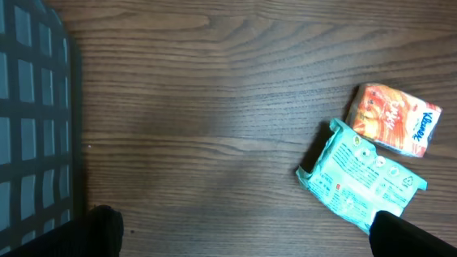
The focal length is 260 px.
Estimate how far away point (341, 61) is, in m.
0.273
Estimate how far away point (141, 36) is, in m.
0.264
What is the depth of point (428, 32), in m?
0.277
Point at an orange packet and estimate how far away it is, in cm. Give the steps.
Pixel: (395, 119)
Endpoints: (352, 102), (431, 135)
Apparent size = √((431 - 352)² + (135 - 102)²) = 86 px
Actual size ≈ 8.1 cm
Depth = focal length × actual size / apparent size = 260 × 8.1 / 86 = 24.5 cm
